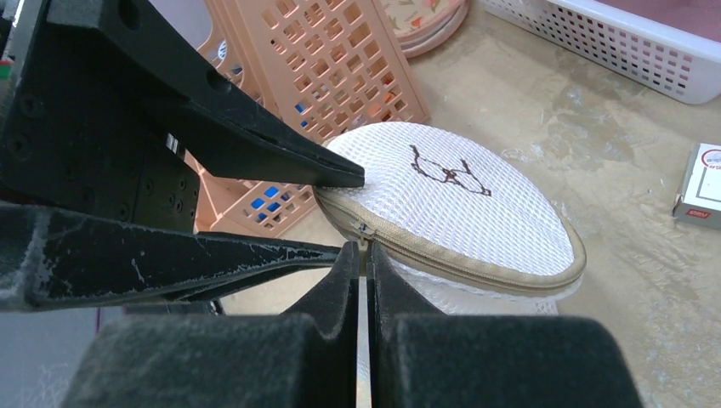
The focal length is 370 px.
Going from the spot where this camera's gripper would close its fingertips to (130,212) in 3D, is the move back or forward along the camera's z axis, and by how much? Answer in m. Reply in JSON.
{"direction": "back", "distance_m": 0.026}

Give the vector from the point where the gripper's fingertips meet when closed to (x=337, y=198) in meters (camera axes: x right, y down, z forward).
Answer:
(-0.011, -0.021, 0.013)

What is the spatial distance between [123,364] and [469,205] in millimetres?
162

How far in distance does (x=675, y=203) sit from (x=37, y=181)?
0.380m

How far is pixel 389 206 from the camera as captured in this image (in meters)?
0.158

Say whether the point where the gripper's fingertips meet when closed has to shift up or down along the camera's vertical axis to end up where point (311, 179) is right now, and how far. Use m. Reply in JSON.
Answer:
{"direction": "up", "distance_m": 0.029}

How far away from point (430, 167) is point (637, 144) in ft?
0.854

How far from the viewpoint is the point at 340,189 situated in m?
0.168

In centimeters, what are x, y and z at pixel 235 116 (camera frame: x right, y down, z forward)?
(-4.6, -3.3, 12.8)

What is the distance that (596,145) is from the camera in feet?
1.146

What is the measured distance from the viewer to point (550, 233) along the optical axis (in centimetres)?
19.0

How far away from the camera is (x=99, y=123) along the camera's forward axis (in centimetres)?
10.6

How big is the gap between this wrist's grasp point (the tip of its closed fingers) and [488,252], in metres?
0.052

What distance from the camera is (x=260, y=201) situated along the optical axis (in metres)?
0.414

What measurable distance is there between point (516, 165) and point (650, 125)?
0.121 metres

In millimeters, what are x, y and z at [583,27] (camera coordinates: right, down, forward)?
(200, -168, 335)

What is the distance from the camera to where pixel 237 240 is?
0.126m

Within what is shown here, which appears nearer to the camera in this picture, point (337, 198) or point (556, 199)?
point (337, 198)

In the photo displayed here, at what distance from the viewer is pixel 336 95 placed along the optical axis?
1.180ft

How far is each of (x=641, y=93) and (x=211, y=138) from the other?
15.68 inches

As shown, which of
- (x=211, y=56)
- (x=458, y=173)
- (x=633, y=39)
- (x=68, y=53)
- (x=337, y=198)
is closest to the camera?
(x=68, y=53)

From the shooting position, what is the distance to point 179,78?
11.1cm

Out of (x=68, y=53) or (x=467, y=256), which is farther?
(x=467, y=256)

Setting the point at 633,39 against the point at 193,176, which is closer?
the point at 193,176

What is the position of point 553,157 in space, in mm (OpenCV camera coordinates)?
(185, -51, 362)

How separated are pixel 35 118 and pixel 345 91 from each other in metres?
0.296

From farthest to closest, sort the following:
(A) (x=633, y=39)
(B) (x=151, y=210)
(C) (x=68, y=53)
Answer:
1. (A) (x=633, y=39)
2. (B) (x=151, y=210)
3. (C) (x=68, y=53)
